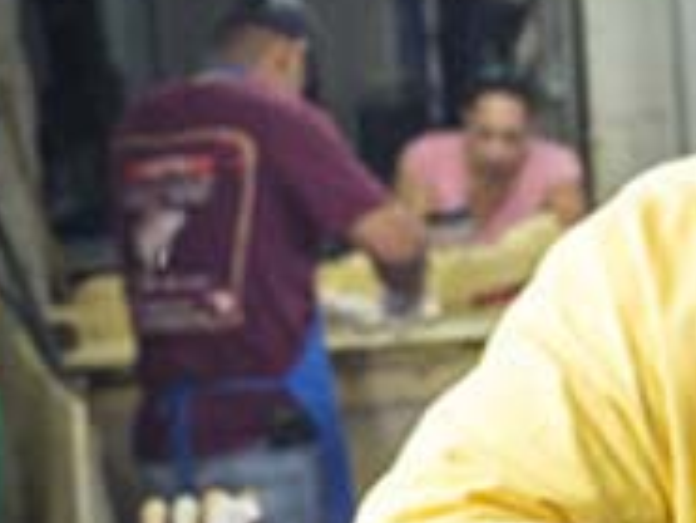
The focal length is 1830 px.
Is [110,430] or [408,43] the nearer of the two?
[110,430]

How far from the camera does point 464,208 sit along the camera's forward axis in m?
4.02

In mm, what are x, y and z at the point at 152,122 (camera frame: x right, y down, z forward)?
(-337, -242, 3250)

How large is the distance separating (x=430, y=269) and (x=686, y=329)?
2.44 meters

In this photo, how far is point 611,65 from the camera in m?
4.19

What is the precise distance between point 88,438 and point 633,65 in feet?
5.24

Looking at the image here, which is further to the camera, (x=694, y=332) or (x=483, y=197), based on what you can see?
(x=483, y=197)

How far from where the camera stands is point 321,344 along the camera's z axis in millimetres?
3379

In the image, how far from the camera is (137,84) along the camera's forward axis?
14.4ft

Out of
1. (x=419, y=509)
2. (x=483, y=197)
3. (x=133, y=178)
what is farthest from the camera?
(x=483, y=197)

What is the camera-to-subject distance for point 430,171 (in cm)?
414

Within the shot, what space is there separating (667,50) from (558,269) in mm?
2947

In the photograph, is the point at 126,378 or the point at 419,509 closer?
the point at 419,509

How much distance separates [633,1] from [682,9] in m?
0.15

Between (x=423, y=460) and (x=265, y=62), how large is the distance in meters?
2.41

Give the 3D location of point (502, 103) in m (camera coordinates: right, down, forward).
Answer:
(0.34, -0.35, 4.03)

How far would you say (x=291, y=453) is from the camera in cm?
333

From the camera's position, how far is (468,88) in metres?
4.30

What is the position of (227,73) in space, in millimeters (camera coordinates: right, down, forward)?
(-219, -348, 3438)

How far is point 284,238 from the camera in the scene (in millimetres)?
3290

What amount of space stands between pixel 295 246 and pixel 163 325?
270 millimetres

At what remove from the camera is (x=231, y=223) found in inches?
128

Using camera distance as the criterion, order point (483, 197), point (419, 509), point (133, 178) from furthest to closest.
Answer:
point (483, 197), point (133, 178), point (419, 509)
